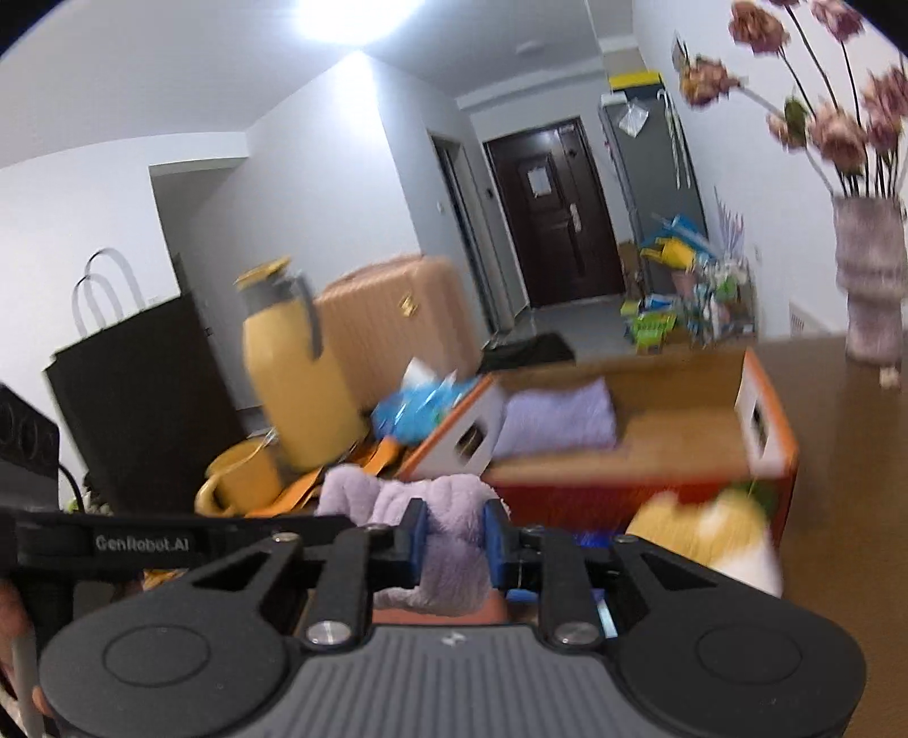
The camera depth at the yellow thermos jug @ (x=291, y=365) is 56.4 cm.
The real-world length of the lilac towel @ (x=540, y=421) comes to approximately 12.5 cm.
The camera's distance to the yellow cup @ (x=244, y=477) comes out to 51.7 cm.
